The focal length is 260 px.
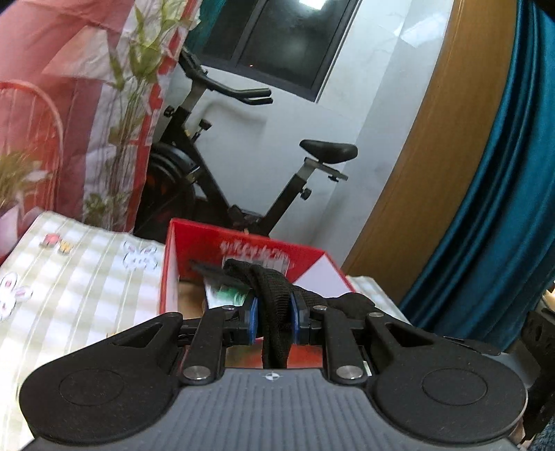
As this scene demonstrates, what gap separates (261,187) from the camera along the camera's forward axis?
1.390 m

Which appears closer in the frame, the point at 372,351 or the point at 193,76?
the point at 372,351

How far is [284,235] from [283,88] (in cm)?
83.3

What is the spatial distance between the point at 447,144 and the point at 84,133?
108.8cm

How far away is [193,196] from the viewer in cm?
111.0

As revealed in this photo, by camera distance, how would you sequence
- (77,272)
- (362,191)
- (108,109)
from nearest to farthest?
(77,272) < (108,109) < (362,191)

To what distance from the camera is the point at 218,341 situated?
0.251 ft

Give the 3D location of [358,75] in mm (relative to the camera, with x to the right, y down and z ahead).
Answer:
(452, -845, 1136)

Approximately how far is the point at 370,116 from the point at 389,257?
76.2 cm

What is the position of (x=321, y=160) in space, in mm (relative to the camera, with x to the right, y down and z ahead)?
(196, -304, 1027)

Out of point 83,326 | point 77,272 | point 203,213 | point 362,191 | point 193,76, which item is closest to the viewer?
point 83,326

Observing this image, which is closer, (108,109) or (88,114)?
(88,114)

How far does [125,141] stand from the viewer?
71.6cm

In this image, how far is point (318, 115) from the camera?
48.86 inches

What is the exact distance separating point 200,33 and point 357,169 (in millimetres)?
1207

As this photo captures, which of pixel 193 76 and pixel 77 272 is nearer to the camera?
pixel 77 272

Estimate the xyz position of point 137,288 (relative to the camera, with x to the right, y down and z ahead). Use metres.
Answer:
(-0.237, 0.094, 0.402)

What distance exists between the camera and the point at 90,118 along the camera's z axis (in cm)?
48.6

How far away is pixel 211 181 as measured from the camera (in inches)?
43.24

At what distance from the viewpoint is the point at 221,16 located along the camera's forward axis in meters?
1.101

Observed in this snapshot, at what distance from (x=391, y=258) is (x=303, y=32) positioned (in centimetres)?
129.3

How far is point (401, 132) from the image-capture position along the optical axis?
85.0 centimetres

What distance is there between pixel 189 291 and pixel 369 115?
123.2cm
